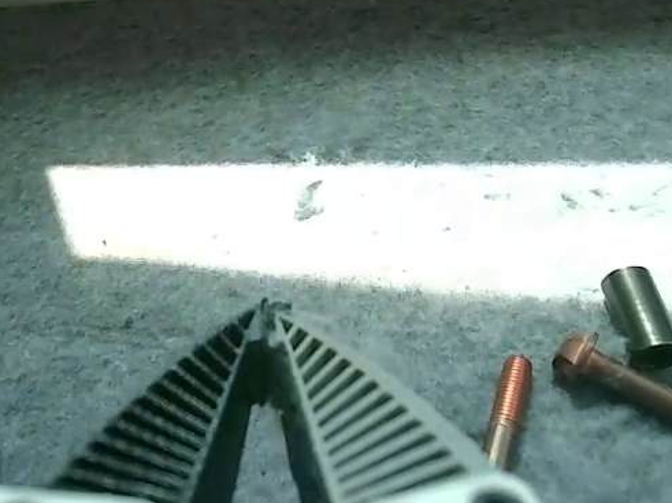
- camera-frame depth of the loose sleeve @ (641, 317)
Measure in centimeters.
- 21.7 centimeters
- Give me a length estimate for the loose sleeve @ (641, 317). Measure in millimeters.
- 38 millimeters
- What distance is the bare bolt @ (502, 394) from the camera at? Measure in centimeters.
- 21.3 centimeters
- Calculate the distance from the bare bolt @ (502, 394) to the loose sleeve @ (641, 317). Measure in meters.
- 0.056 meters
